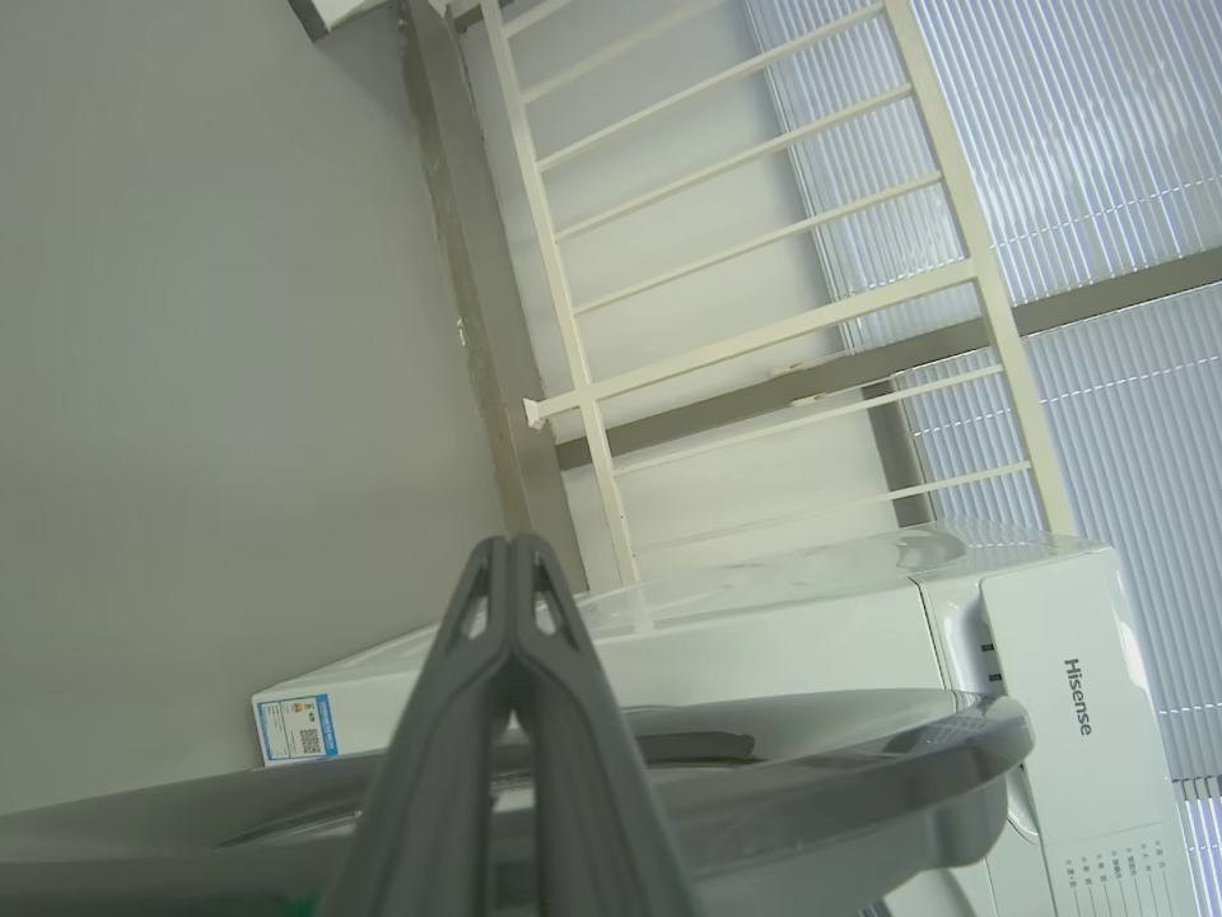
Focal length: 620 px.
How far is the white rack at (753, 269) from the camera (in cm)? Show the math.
Real size ≈ 73.7 cm
Edge pixels: (551, 292), (989, 243)
Apparent size = √((989 - 551)² + (292 - 243)²) = 441 px
Depth = focal length × real size / apparent size = 620 × 73.7 / 441 = 103.6 cm
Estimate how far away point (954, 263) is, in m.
0.979
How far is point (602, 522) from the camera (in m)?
1.344
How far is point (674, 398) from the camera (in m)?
1.257
